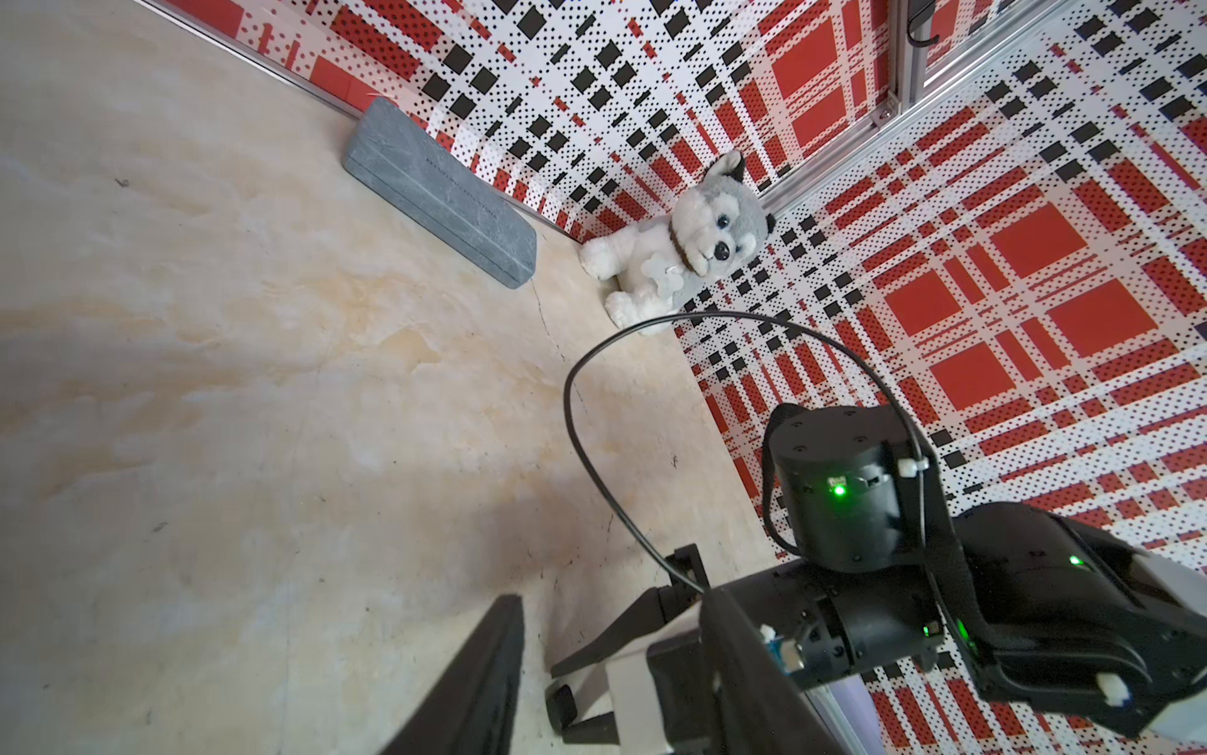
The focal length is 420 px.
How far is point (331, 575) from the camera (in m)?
0.19
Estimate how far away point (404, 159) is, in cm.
31.5
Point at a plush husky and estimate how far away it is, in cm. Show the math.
Pixel: (668, 255)
Edges: (619, 284), (756, 197)
Size in pixels = √((756 − 619)² + (284 − 197)²) = 162 px
Real size ≈ 19.3 cm
Depth = focal length × real size ÷ size in pixels = 420 × 19.3 ÷ 162 = 50.0 cm
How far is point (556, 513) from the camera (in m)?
0.32
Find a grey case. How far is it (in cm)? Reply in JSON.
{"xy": [396, 158], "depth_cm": 31.0}
